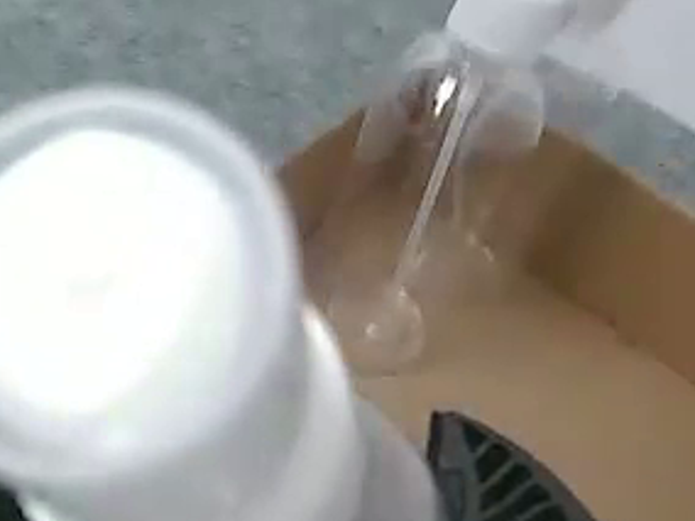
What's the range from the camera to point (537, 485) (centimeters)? Approximately 11 cm
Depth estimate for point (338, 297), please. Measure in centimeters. Approximately 35 cm
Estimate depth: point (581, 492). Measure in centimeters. Approximately 33 cm
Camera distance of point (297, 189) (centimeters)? Approximately 33 cm
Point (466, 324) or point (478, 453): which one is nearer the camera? Point (478, 453)
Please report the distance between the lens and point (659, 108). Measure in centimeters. Approximately 50 cm
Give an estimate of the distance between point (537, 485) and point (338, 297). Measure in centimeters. Approximately 24 cm
